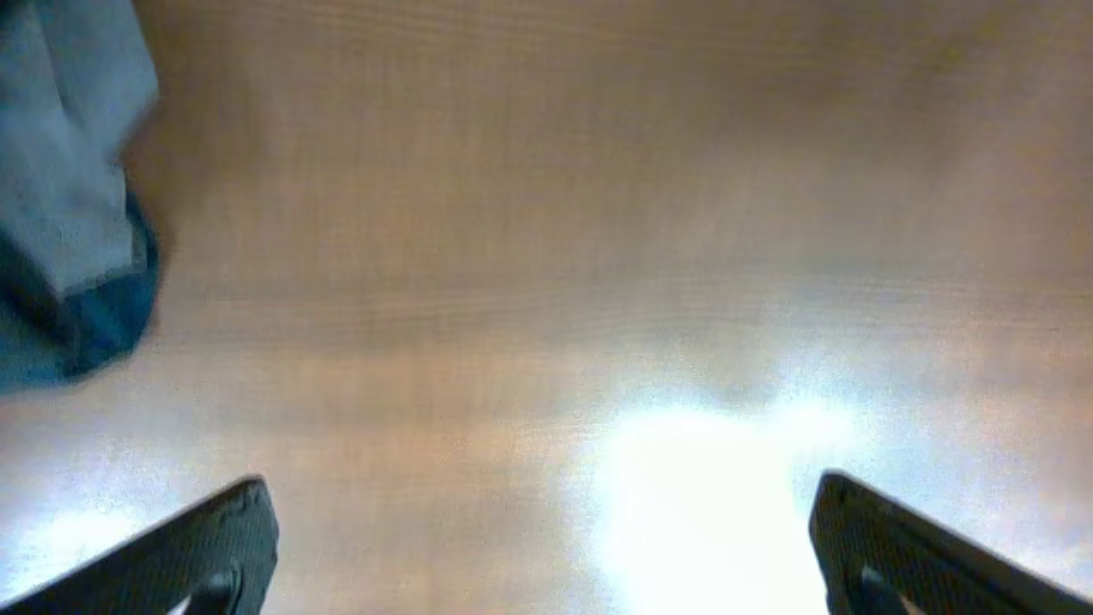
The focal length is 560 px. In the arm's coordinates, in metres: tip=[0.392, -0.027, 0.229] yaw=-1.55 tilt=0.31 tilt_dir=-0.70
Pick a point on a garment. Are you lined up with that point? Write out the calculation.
Garment: at (77, 74)
Going straight down, the gripper lands at: (461, 274)
Error right in the image ≈ -0.156 m
Error up in the image ≈ 0.094 m
Image right, in the arm's axes = (cos(yaw), sin(yaw)) = (cos(-1.55), sin(-1.55)) = (0.021, -1.000)
Image up, in the arm's axes = (-sin(yaw), cos(yaw)) = (1.000, 0.021)
Move = error right × image right + error up × image up = -0.156 × (0.021, -1.000) + 0.094 × (1.000, 0.021) = (0.091, 0.158) m
Target = tip + move = (0.392, -0.027) + (0.091, 0.158) = (0.483, 0.131) m
Distance to move = √(0.091² + 0.158²) = 0.182 m
Lined up (within 0.02 m)? 0.182 ≥ 0.02, so no
